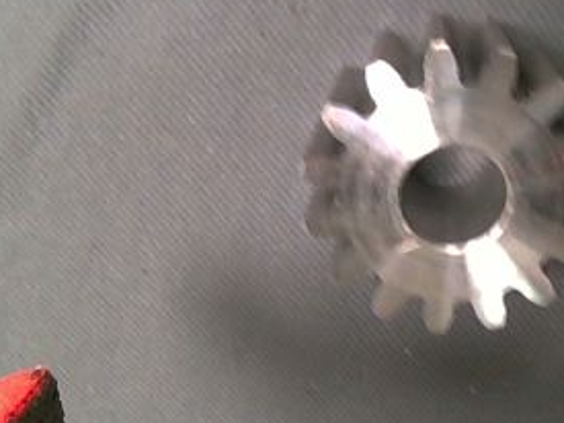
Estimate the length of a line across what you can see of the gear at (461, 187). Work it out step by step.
Actual size ~ 4.5 cm
Opposite edges: (348, 74), (545, 271)
Size in the image = sqrt((545 - 348)**2 + (271 - 74)**2) = 279 px
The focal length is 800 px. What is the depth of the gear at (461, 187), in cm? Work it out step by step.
Depth = focal length * actual size / size in the image = 800 * 4.5 / 279 = 12.9 cm
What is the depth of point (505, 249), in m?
0.111
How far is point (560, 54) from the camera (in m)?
0.125
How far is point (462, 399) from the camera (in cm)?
14.9
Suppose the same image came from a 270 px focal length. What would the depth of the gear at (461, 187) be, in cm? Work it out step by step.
Depth = focal length * actual size / size in the image = 270 * 4.5 / 279 = 4.4 cm
